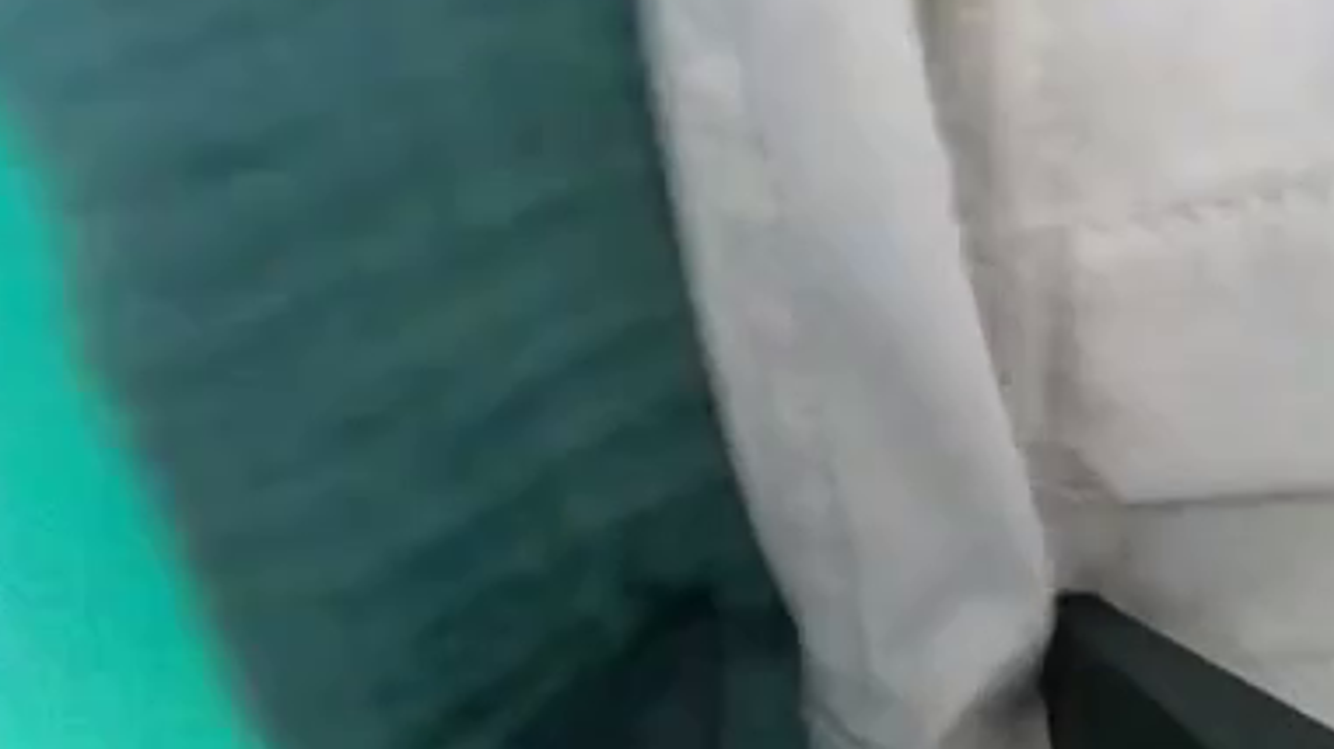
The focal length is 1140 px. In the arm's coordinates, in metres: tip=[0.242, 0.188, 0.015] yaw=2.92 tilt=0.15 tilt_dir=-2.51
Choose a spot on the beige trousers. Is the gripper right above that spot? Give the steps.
Beige trousers: pixel (894, 621)
Spot straight below the gripper: (897, 654)
Offset right in the picture ≈ -0.001 m
Offset up in the picture ≈ 0.006 m
Picture right, in the arm's axes = (cos(yaw), sin(yaw)) = (cos(2.92), sin(2.92)) = (-0.976, 0.220)
Picture up, in the arm's axes = (-sin(yaw), cos(yaw)) = (-0.220, -0.976)
Move = offset right * picture right + offset up * picture up = -0.001 * (-0.976, 0.220) + 0.006 * (-0.220, -0.976) = (0.000, -0.006) m
Target = tip + move = (0.242, 0.188) + (0.000, -0.006) = (0.242, 0.182) m
Distance to move = sqrt(0.000^2 + (-0.006)^2) = 0.006 m
Lined up (within 0.02 m)? 0.006 < 0.02, so yes
